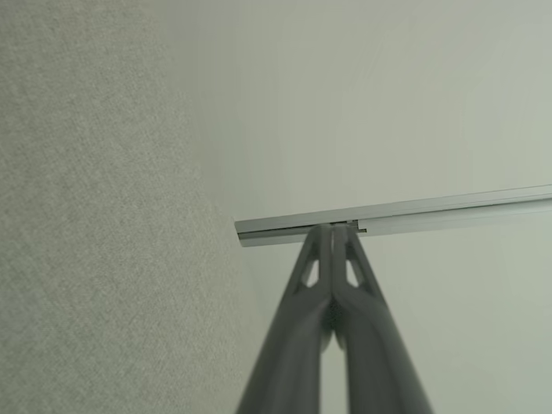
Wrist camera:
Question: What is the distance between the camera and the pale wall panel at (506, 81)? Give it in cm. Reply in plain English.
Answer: From the viewpoint of this photo, the pale wall panel at (506, 81) is 57.3 cm away.

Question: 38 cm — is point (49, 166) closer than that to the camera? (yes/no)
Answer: yes

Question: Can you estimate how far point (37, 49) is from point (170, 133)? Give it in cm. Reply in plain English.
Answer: The actual distance between point (170, 133) and point (37, 49) is close to 14.3 cm.

